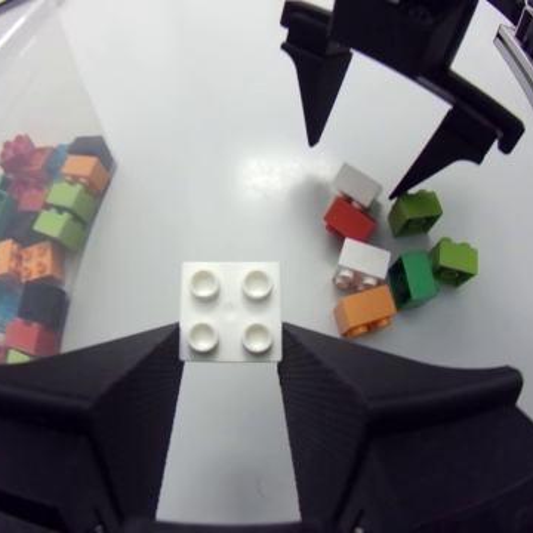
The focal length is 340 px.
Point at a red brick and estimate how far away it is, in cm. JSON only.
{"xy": [348, 219], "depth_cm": 20.9}
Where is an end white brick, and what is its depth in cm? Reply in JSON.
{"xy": [357, 181], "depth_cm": 21.9}
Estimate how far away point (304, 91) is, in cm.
20.2
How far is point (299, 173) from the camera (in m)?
0.266
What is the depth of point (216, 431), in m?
0.195
